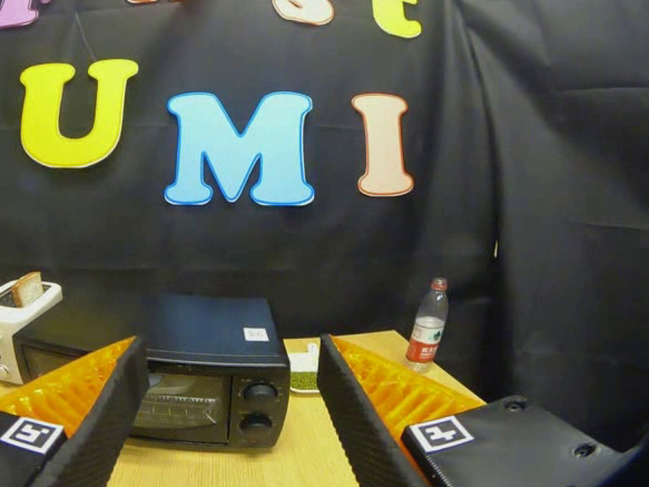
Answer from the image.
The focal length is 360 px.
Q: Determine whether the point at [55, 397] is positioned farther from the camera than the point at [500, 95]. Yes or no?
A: no
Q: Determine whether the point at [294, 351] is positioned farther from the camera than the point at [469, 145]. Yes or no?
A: no
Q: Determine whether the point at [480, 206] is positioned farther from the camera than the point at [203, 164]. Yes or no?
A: yes
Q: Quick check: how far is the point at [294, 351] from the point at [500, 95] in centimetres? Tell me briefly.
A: Close to 91cm.
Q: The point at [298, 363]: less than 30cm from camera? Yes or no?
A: no
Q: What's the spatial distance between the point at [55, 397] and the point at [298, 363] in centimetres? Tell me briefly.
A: Looks like 61cm.
